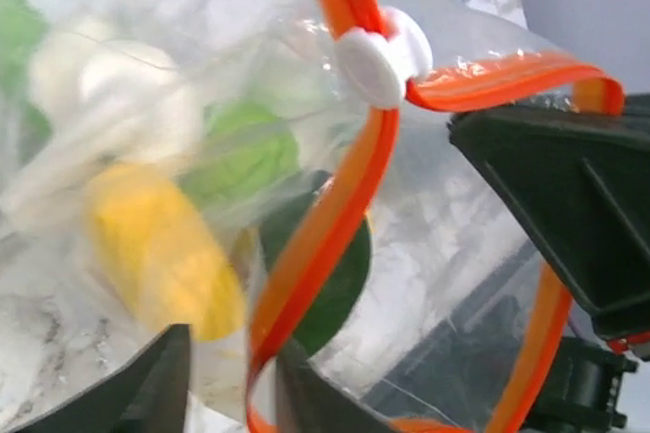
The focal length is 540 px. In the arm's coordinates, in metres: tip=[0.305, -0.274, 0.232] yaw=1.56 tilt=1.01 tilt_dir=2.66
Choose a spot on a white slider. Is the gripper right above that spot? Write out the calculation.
White slider: pixel (378, 64)
Going straight down, the gripper lands at: (39, 305)
Error right in the picture: about 0.014 m
Error up in the picture: about 0.067 m
Picture right, in the arm's axes = (cos(yaw), sin(yaw)) = (cos(1.56), sin(1.56)) = (0.011, 1.000)
Picture up, in the arm's axes = (-sin(yaw), cos(yaw)) = (-1.000, 0.011)
Move = error right * picture right + error up * picture up = 0.014 * (0.011, 1.000) + 0.067 * (-1.000, 0.011) = (-0.067, 0.015) m
Goal = tip + move = (0.305, -0.274) + (-0.067, 0.015) = (0.238, -0.259) m
Distance to move = sqrt((-0.067)^2 + 0.015^2) = 0.069 m
Lined up (within 0.02 m)? 0.069 >= 0.02, so no
